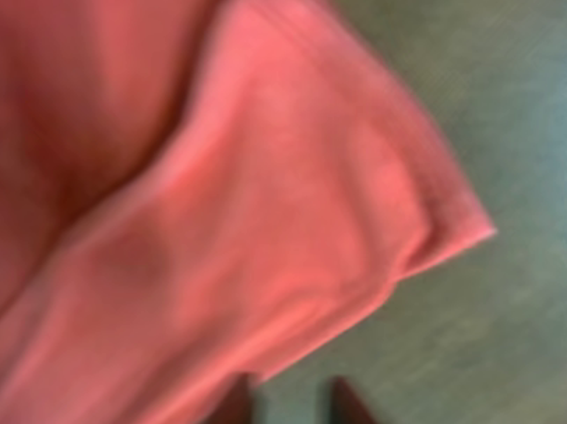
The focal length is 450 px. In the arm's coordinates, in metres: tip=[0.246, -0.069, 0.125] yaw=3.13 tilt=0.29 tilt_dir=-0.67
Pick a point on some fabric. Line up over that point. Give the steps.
Fabric: pixel (158, 184)
Going straight down, the gripper lands at: (353, 234)
Gap right in the picture ≈ -0.103 m
Gap up in the picture ≈ 0.021 m
Picture right, in the arm's axes = (cos(yaw), sin(yaw)) = (cos(3.13), sin(3.13)) = (-1.000, 0.012)
Picture up, in the arm's axes = (-sin(yaw), cos(yaw)) = (-0.012, -1.000)
Move = gap right × picture right + gap up × picture up = -0.103 × (-1.000, 0.012) + 0.021 × (-0.012, -1.000) = (0.103, -0.022) m
Target = tip + move = (0.246, -0.069) + (0.103, -0.022) = (0.349, -0.091) m
Length of the move = √(0.103² + (-0.022)²) = 0.105 m
Lined up to begin with (within 0.02 m)? 0.105 ≥ 0.02, so no
